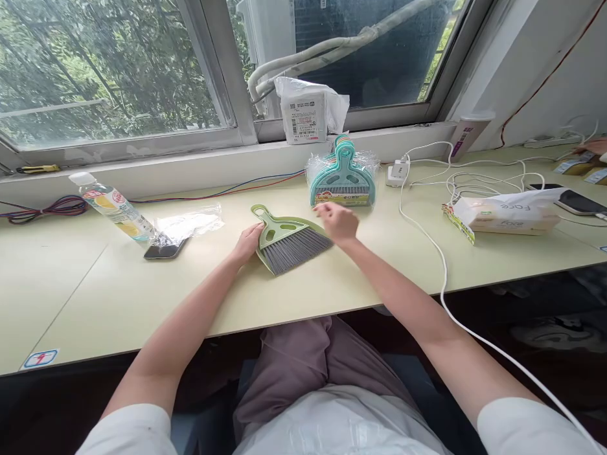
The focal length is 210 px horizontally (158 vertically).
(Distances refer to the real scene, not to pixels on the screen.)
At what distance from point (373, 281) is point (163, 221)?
0.531 m

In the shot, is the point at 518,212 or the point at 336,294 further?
the point at 518,212

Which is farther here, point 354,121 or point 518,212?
point 354,121

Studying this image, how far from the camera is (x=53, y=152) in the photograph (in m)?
0.552

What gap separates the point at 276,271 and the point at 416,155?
28.11 inches

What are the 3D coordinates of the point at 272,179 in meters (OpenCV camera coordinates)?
(-0.103, -0.211, 0.674)

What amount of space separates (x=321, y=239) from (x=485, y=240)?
1.095 feet

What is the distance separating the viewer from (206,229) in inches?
19.49

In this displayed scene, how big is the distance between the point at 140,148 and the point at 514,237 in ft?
3.345

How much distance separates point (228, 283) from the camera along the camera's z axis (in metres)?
0.352

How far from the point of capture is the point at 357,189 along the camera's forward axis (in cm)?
54.4

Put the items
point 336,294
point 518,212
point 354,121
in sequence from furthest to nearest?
point 354,121 → point 518,212 → point 336,294

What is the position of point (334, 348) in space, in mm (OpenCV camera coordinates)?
(66, 344, 444)

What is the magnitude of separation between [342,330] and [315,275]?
8.60 inches

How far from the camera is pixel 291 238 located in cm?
44.5

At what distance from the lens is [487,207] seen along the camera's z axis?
457 millimetres

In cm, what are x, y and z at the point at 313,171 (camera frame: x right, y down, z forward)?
(2.4, -18.8, 52.8)

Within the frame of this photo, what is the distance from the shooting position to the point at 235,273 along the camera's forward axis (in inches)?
14.35

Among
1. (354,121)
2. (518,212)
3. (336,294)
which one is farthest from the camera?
(354,121)

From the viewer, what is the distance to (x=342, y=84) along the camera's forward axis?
1278 mm

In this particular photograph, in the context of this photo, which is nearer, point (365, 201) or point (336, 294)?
point (336, 294)

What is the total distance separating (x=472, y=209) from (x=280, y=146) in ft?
1.810

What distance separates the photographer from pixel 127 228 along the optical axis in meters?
0.443
